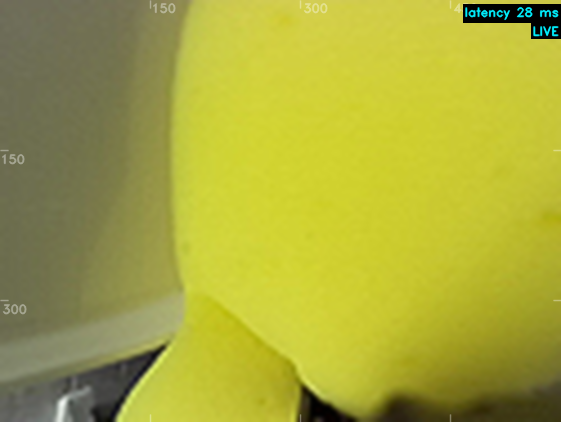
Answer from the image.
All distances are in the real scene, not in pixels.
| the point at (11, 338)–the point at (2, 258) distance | 3 centimetres |
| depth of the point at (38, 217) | 14 centimetres |
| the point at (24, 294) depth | 15 centimetres |
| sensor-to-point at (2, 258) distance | 14 centimetres |
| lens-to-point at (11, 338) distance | 15 centimetres |
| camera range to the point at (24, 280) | 15 centimetres |
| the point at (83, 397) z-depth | 65 centimetres |
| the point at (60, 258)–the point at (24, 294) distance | 2 centimetres |
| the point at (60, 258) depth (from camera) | 15 centimetres |
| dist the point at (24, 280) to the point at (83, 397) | 63 centimetres |
